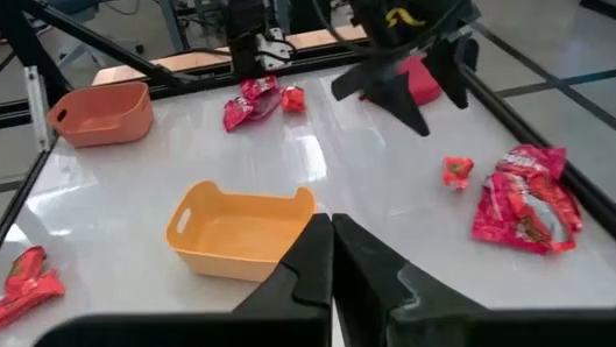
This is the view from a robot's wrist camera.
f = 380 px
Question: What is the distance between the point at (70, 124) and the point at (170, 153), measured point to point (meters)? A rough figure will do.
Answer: 0.21 m.

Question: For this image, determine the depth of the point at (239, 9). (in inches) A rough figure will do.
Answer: 25 in.

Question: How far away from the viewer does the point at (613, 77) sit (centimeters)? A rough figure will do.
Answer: 213 cm.

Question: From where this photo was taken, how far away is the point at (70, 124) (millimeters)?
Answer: 643 mm.

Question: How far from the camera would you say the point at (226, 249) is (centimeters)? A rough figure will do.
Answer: 44 cm.

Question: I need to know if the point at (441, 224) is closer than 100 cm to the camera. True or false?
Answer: True.

